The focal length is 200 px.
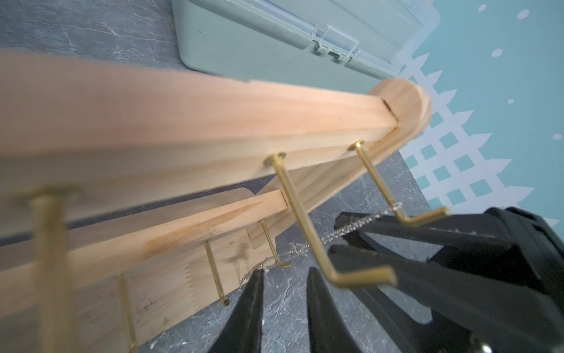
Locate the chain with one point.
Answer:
(351, 227)

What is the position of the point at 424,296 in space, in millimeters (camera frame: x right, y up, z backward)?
(59, -50, -83)

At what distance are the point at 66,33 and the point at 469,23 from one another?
0.732 metres

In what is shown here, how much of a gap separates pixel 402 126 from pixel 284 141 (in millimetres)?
59

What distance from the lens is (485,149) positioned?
440 mm

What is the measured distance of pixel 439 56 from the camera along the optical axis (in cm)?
50.4

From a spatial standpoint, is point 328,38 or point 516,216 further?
point 328,38

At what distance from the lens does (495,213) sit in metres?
0.111

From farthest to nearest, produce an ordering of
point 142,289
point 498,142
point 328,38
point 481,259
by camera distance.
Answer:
point 498,142 → point 328,38 → point 142,289 → point 481,259

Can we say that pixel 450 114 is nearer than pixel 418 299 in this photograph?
No

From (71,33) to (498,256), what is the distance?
40.7 cm

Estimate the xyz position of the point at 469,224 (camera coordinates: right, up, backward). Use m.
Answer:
(0.097, -0.026, -0.103)

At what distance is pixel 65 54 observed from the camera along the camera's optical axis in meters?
0.206

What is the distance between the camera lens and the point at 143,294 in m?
0.147

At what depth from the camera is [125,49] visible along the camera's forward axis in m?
0.244

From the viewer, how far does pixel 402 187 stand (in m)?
0.450

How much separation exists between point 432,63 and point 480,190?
318 mm

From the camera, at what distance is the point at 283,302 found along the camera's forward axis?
205 mm
